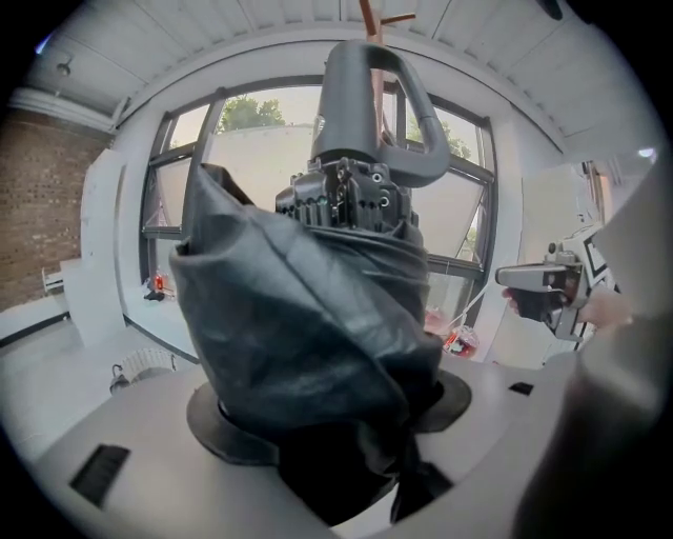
Prompt: I'd like to know which is nearer the camera: the point at 456,295 or the point at 451,190.
Response: The point at 451,190.

Prompt: depth check: the point at 433,253 vs the point at 261,167, which is farther
Response: The point at 433,253.

Prompt: The point at 474,280 — depth?
Response: Approximately 46 inches.

Prompt: Work out how far the point at 449,336 is from the camera's viewpoint.
Response: Approximately 41 inches.

Prompt: Give the 3D distance separating the point at 451,190 and the point at 439,217.
Response: Approximately 11 inches.

Prompt: Quick one: depth of the point at 439,217?
Response: Approximately 45 inches.

Prompt: I'm wondering how far the point at 449,336 is from the point at 474,280.
Response: Approximately 22 inches.

